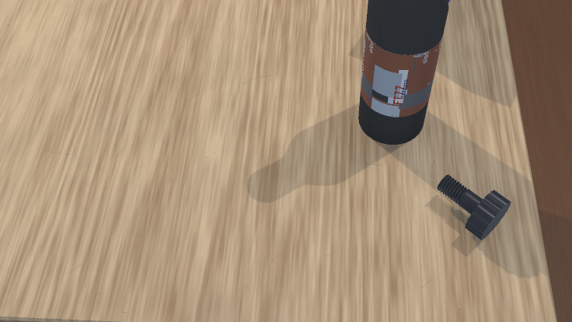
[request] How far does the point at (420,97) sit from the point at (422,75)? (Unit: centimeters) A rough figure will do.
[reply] about 3 centimetres
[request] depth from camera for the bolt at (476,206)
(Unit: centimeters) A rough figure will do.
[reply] about 52 centimetres
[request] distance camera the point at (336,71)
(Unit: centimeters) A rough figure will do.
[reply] about 64 centimetres
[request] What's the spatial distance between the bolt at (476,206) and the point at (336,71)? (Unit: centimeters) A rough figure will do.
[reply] about 20 centimetres
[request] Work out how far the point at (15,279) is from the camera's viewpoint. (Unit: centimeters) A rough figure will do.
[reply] about 52 centimetres
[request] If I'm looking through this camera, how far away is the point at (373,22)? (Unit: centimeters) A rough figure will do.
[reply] about 48 centimetres
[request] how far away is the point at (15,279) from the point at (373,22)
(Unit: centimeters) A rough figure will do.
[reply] about 34 centimetres
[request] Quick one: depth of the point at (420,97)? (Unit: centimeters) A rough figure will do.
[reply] about 54 centimetres
